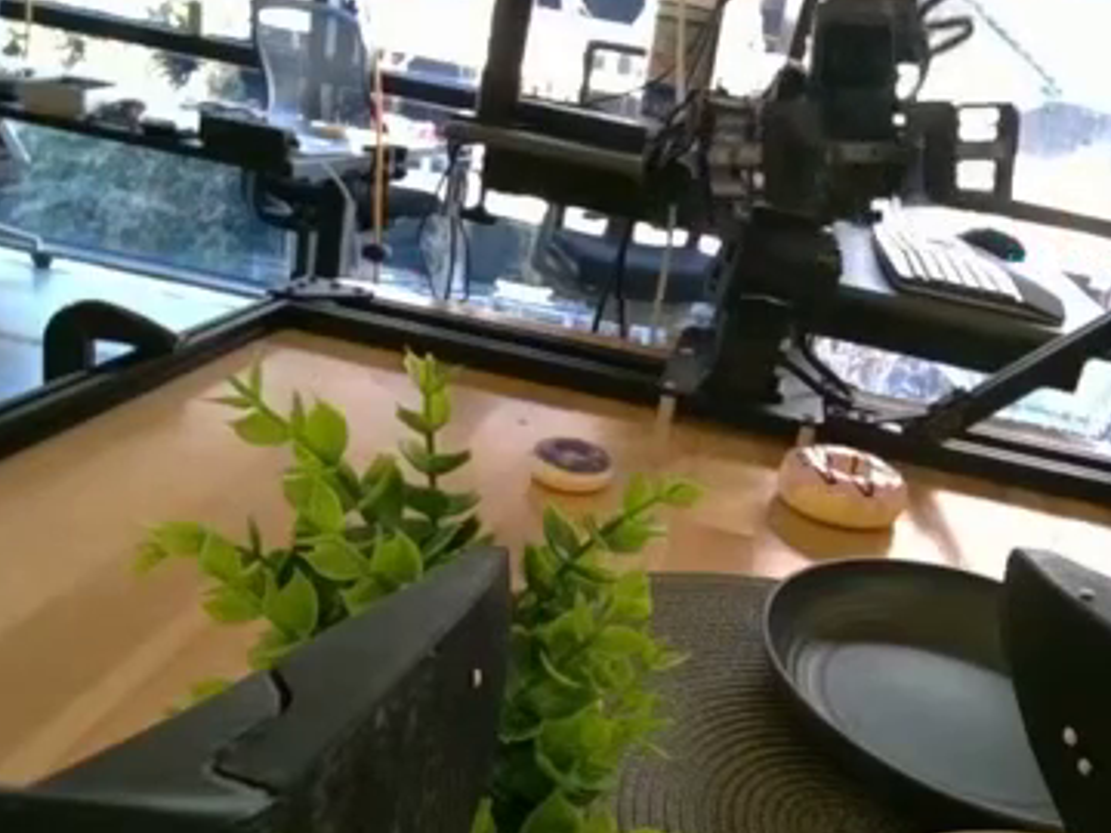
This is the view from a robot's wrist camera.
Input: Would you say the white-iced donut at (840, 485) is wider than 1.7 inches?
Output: Yep
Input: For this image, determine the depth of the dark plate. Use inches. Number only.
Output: 19
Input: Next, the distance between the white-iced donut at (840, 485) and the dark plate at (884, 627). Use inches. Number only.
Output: 5
